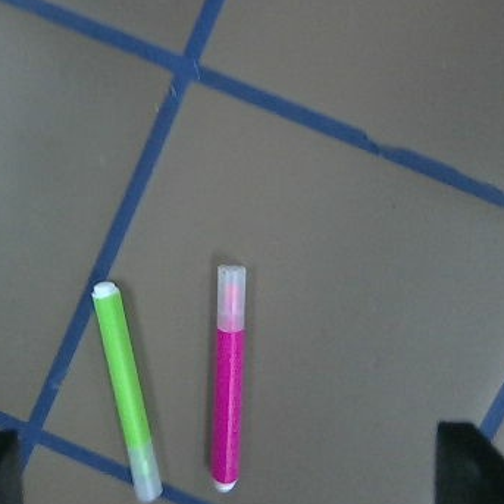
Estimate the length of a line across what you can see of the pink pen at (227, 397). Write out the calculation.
Physical size: about 13.8 cm
Edges: (225, 491), (232, 266)
Apparent size = sqrt((232 - 225)^2 + (491 - 266)^2) = 225 px
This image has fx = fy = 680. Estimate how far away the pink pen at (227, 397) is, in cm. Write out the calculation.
Distance from the camera = focal length * physical size / apparent size = 680 * 13.8 / 225 = 41.7 cm
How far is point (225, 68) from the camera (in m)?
0.375
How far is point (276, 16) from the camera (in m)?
0.369
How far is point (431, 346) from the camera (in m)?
0.389
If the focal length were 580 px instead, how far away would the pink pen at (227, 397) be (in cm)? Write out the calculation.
Distance from the camera = focal length * physical size / apparent size = 580 * 13.8 / 225 = 35.6 cm
